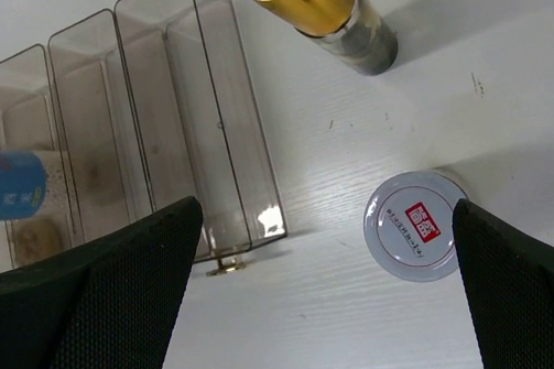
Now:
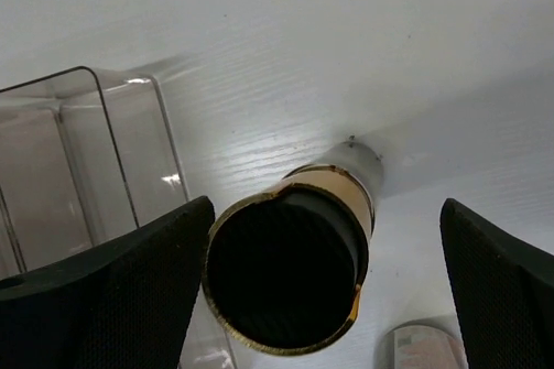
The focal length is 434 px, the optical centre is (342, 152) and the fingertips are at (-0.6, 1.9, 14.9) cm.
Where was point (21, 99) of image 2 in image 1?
[142, 15]
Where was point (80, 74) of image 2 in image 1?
out of view
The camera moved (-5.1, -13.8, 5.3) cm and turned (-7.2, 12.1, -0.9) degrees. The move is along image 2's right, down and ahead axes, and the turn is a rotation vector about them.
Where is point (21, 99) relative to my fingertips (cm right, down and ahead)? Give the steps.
Same point in image 1: (142, 15)
Lens distortion: small
With the camera's turn undone = (142, 15) rotated by (7.2, -12.1, 0.9) degrees = (4, -77)
Disparity in y = -77 - 99 = -176 px
Pixels from centre = -77 - 152 = -229 px
Depth = (focal length * move down - pixels from centre * move ahead) / disparity = (434 * (-13.8) - (-229) * 5.3) / (-176) = (-5989.2 - (-1213.7)) / (-176) = -4775.5 / (-176) = 27.1 cm
Right of the camera ~ -20.3 cm
Down from the camera ~ -3.3 cm
Offset = (right, down, depth) - fingertips = (-20.3, -3.3, 27.1) - (-0.6, 1.9, 14.9) = (-19.7, -5.2, 12.2) cm
Would the fingertips close on that exact spot? no
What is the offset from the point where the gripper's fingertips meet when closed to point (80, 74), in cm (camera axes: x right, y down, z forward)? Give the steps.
Same point in image 1: out of view, so can't triangulate
Depth ~ 25.1 cm
Right of the camera ~ -15.3 cm
Down from the camera ~ -4.6 cm
Offset = (right, down, depth) - fingertips = (-15.3, -4.6, 25.1) - (-0.6, 1.9, 14.9) = (-14.7, -6.5, 10.2) cm
Would the fingertips close on that exact spot? no
